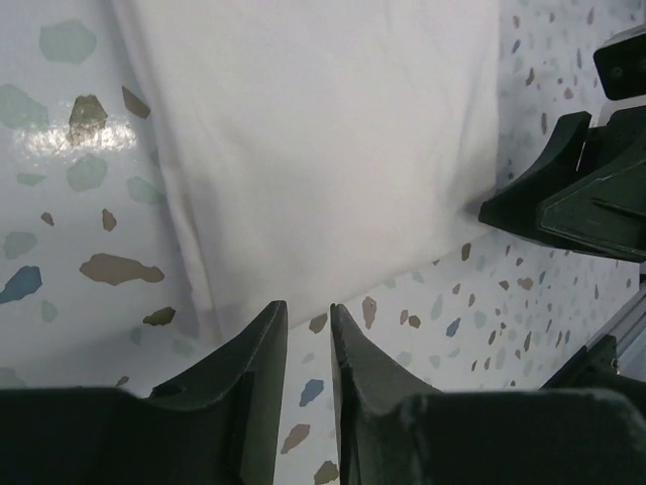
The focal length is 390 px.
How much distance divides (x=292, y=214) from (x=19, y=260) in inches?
4.19

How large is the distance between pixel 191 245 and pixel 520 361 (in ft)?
1.11

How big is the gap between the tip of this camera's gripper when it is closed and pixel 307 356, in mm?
83

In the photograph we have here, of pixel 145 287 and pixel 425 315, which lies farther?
pixel 425 315

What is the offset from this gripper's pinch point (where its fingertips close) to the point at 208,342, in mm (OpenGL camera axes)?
(-49, -21, -37)

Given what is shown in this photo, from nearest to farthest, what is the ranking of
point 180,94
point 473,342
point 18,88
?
point 18,88 < point 180,94 < point 473,342

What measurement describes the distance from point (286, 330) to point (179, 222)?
0.235 ft

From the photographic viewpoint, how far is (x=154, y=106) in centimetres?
16.3

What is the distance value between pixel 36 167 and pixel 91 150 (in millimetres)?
19

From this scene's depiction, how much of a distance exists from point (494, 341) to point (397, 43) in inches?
10.09

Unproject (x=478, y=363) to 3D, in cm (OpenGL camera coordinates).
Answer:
(12.7, -10.0, -33.3)

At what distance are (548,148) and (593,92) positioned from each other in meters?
0.23

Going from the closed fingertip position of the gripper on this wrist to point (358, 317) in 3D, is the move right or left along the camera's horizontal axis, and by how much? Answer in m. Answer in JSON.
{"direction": "right", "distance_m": 0.026}

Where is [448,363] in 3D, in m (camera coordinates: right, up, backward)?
(0.093, -0.091, -0.305)

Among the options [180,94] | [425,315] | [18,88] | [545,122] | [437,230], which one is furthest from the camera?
[545,122]

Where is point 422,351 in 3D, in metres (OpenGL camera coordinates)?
(0.067, -0.076, -0.284)

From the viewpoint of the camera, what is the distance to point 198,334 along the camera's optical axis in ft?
0.60

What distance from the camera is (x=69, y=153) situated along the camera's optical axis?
0.15m

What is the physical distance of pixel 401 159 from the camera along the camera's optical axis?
0.23 m

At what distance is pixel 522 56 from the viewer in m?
0.34

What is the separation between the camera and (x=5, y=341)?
139mm

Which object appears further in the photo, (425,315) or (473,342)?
(473,342)

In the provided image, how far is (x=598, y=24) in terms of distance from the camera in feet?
1.40

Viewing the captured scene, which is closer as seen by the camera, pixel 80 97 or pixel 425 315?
pixel 80 97

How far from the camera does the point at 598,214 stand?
21.5 cm

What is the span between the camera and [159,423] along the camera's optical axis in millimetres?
42

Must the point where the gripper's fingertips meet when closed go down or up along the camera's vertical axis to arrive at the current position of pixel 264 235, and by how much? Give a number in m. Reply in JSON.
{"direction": "up", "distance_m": 0.029}
